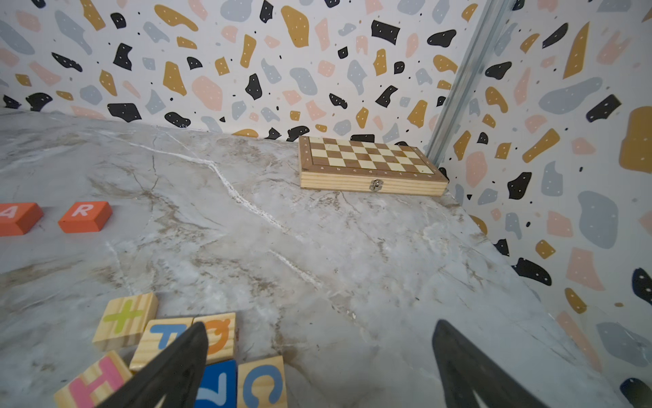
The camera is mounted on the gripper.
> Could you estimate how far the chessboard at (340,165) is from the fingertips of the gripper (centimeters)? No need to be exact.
~28 centimeters.
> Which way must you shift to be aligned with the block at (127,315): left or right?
Left.
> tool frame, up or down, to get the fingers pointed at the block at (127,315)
It's down in the gripper's frame.
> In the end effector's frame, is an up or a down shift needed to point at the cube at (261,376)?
Shift down.
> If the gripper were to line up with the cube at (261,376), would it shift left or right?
Left.
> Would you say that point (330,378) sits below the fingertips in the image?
Yes.
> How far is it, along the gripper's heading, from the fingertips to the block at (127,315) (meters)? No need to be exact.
~0.05 meters.
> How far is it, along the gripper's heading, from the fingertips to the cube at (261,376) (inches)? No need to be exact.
~1 inch.
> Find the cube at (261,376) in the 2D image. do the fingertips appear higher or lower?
The fingertips are higher in the 2D image.
